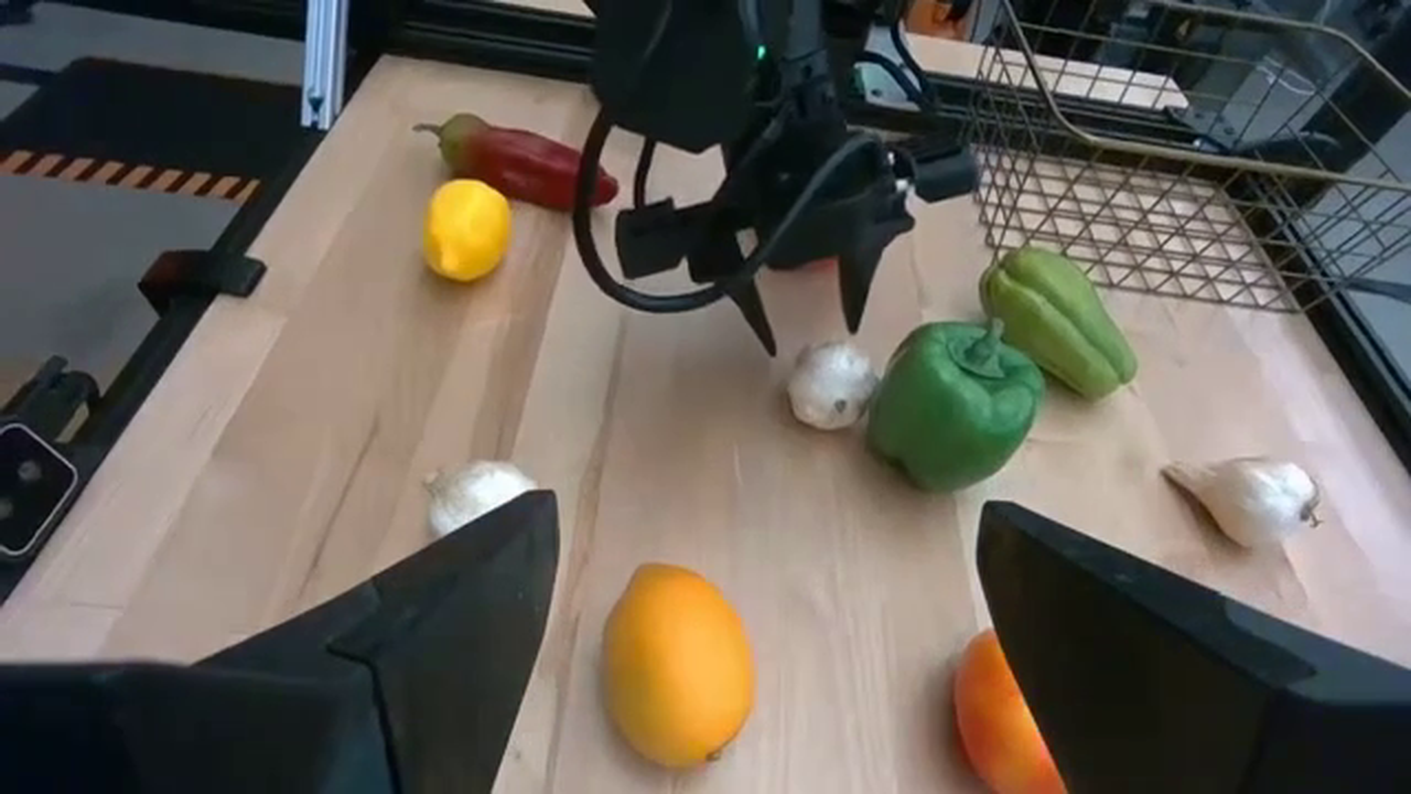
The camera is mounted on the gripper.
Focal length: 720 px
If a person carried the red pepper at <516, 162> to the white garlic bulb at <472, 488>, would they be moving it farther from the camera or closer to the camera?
Closer
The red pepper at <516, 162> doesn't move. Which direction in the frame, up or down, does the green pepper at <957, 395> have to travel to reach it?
Up
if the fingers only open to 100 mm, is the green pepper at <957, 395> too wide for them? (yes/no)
No
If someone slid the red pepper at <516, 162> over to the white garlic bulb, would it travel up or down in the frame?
Down
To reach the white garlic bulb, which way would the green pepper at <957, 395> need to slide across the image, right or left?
Left
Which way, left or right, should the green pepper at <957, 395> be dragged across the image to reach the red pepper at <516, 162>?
Left
